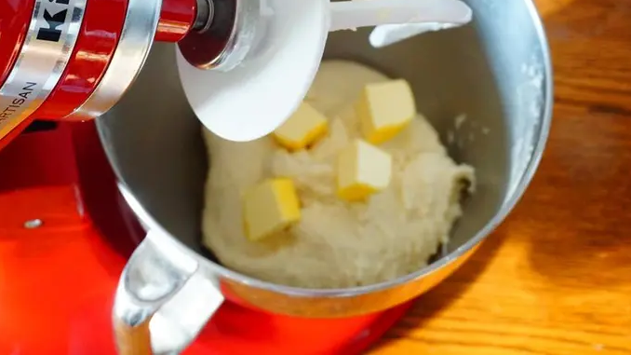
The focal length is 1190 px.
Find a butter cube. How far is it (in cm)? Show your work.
Pixel: (385, 110)
Edges: (367, 140), (405, 80)
Size in pixels = √((405 − 367)² + (140 − 80)²) = 71 px
Physical size ≈ 3.9 cm
Depth = focal length × physical size ÷ size in pixels = 1190 × 3.9 ÷ 71 = 65.4 cm
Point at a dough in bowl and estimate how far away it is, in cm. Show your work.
Pixel: (327, 215)
Edges: (204, 211), (472, 184)
Size in pixels = √((472 − 204)² + (211 − 184)²) = 269 px
Physical size ≈ 14.8 cm
Depth = focal length × physical size ÷ size in pixels = 1190 × 14.8 ÷ 269 = 65.5 cm
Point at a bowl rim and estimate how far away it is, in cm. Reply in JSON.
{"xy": [498, 214], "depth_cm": 53.7}
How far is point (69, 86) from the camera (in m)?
0.482
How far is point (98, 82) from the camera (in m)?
0.488
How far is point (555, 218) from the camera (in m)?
0.644
